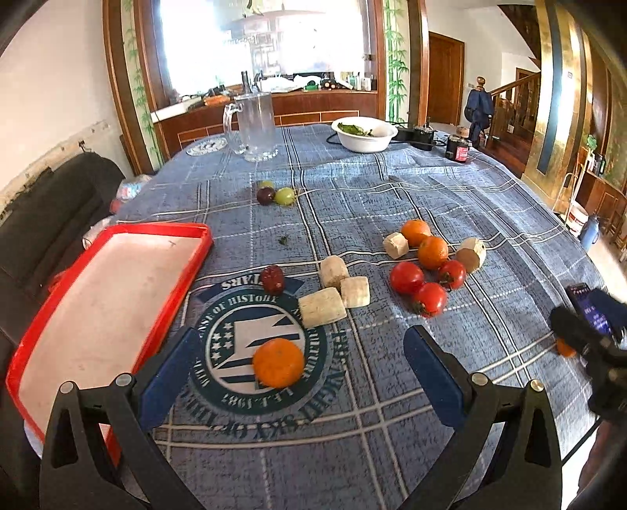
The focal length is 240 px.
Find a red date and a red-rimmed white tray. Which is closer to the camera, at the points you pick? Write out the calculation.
Red date: pixel (273, 280), depth ≈ 22.2 cm
Red-rimmed white tray: pixel (107, 316), depth ≈ 20.0 cm
Compare the depths: 20.0 < 22.2
Answer: red-rimmed white tray
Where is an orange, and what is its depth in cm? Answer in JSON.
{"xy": [277, 362], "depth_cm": 15.2}
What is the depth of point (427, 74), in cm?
88.5
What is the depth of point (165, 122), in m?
1.026
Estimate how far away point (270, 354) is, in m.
0.156
